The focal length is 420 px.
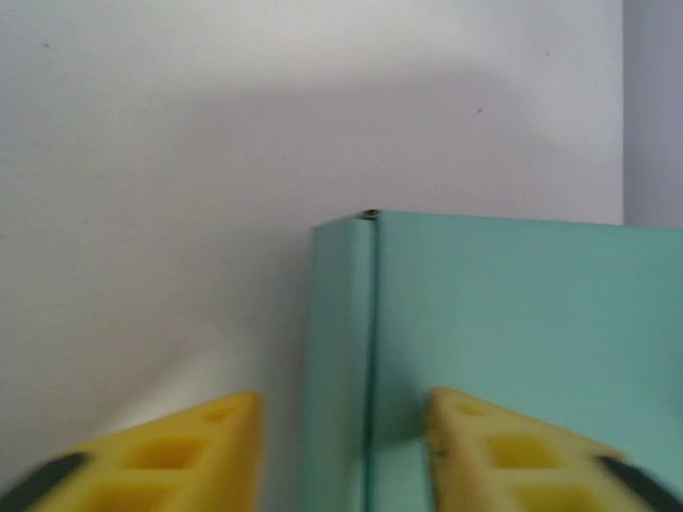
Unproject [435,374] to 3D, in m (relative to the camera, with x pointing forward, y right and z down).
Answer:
(0.093, 0.022, 0.027)

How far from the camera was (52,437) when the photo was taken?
84 millimetres

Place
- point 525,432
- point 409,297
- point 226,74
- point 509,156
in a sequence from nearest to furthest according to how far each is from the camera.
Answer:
point 525,432
point 409,297
point 226,74
point 509,156

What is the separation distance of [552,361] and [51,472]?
0.11 meters

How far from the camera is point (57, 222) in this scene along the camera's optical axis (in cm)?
8.4

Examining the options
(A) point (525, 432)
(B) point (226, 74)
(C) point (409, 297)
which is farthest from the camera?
(B) point (226, 74)

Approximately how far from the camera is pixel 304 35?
0.436ft

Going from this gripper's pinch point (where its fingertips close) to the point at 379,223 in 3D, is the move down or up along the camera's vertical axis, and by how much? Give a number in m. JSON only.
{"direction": "up", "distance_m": 0.041}

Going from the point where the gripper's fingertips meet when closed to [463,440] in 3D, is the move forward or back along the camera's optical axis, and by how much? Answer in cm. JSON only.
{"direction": "back", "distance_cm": 2.6}

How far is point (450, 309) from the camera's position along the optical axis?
96mm

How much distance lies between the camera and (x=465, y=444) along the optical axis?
2.60 inches

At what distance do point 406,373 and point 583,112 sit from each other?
0.41m

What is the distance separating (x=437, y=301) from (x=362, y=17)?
11.5 centimetres

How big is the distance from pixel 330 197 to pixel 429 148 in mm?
71

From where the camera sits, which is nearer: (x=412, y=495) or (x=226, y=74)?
(x=412, y=495)

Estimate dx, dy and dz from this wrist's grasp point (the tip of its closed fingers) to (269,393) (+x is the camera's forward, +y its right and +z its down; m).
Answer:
(0.032, -0.022, 0.007)

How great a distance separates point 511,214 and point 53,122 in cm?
24.9

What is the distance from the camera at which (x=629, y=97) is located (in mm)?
568

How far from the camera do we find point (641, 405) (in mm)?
127

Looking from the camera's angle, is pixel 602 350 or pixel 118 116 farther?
pixel 602 350

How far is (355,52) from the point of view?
0.496 ft

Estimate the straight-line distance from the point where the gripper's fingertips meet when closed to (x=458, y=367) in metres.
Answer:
0.03

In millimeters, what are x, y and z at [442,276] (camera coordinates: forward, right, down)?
(96, 24, 5)

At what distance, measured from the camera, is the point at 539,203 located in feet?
1.01

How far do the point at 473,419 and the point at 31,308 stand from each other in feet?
0.28

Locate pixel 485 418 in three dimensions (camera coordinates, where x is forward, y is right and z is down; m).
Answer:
(0.075, 0.026, 0.029)

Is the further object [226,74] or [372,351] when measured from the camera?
[226,74]
